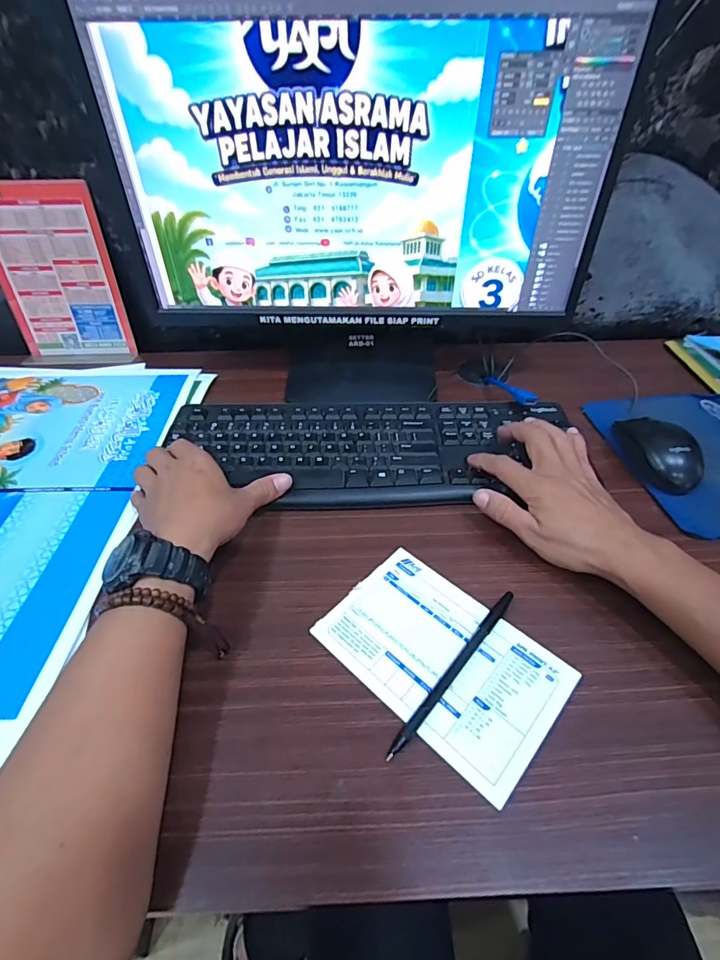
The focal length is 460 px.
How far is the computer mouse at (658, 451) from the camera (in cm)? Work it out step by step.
Opposite edges: (612, 431), (704, 471)
Physical span parallel to the image plane ≈ 10.1 cm
Span in pixels = √((704 - 612)² + (471 - 431)²) = 100 px
Depth = focal length · physical span / span in pixels = 460 · 10.1 / 100 = 46.5 cm
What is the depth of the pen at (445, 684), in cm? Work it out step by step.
Opposite edges: (511, 592), (386, 761)
Physical span parallel to the image plane ≈ 14.7 cm
Span in pixels = √((511 - 386)² + (761 - 592)²) = 210 px
Depth = focal length · physical span / span in pixels = 460 · 14.7 / 210 = 32.2 cm
